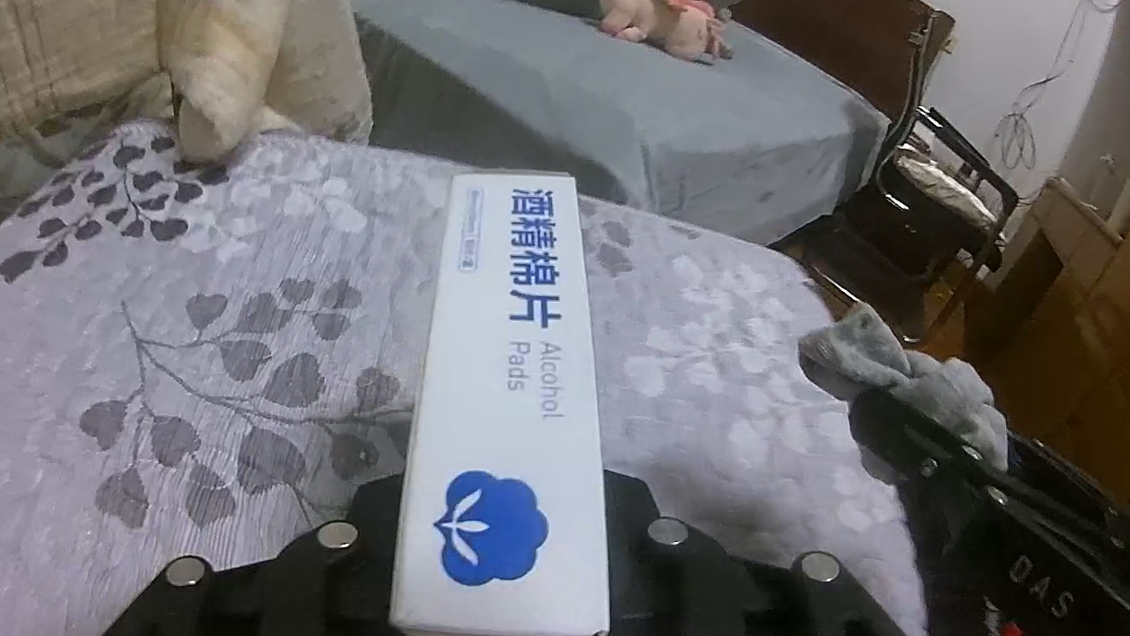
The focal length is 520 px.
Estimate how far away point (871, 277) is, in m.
1.47
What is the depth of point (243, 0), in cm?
25.0
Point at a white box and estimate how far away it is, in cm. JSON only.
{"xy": [502, 525], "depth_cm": 7.1}
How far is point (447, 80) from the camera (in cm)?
70.5
